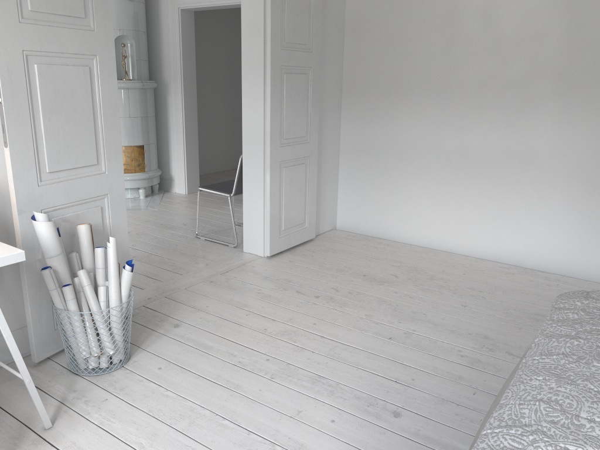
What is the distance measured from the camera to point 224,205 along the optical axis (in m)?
5.87

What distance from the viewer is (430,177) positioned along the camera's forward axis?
444 cm

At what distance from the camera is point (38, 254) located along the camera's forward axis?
8.12 ft

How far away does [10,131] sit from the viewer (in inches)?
89.1

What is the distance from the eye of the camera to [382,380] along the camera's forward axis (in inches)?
98.8

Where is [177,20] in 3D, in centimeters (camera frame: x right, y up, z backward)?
(-139, 229, -588)

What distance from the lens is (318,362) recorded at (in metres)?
2.65

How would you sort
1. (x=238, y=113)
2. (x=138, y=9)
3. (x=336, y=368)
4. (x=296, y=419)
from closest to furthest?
(x=296, y=419) → (x=336, y=368) → (x=138, y=9) → (x=238, y=113)

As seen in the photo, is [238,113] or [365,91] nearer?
[365,91]

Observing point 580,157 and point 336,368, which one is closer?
point 336,368

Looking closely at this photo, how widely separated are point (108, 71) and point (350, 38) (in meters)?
2.52

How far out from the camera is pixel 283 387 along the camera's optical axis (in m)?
2.44

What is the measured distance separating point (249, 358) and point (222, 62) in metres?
5.91

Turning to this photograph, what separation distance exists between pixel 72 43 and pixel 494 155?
3.09 m

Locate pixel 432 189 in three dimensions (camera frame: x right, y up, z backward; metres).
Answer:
(1.14, 0.29, -4.45)

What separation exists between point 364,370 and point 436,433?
53 centimetres

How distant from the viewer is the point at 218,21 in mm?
7450

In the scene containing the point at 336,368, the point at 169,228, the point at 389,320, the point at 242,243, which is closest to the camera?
the point at 336,368

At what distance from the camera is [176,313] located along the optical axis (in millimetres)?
3170

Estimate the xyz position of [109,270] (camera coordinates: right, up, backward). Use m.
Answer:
(-0.94, -0.24, -2.56)

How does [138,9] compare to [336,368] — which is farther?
[138,9]

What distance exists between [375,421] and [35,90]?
210 centimetres

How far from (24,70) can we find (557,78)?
341 cm
